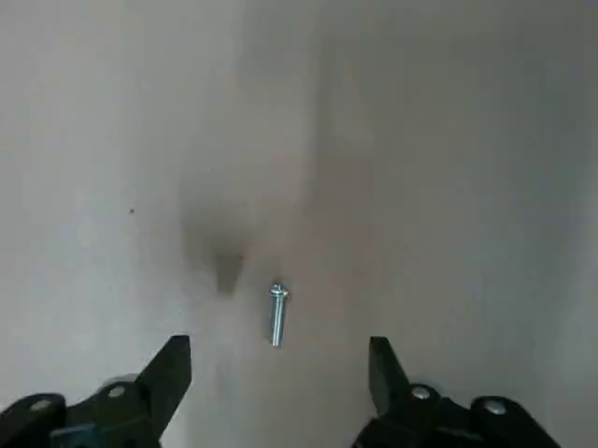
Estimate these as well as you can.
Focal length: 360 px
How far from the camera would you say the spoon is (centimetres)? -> spoon not visible
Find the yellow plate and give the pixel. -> not in this picture
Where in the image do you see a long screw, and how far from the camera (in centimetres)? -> (277, 315), 18.5 centimeters
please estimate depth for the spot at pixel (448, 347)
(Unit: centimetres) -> 19.4
